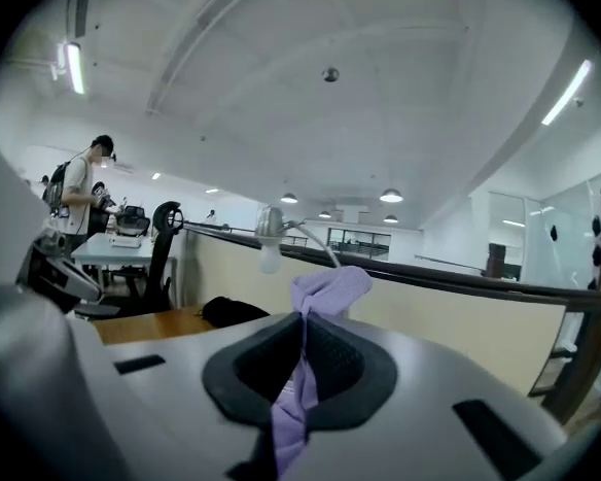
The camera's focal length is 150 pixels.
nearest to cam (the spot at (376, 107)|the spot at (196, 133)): spot at (376, 107)
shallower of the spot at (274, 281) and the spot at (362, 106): spot at (274, 281)
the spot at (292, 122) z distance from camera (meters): 2.6
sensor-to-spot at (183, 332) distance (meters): 0.4
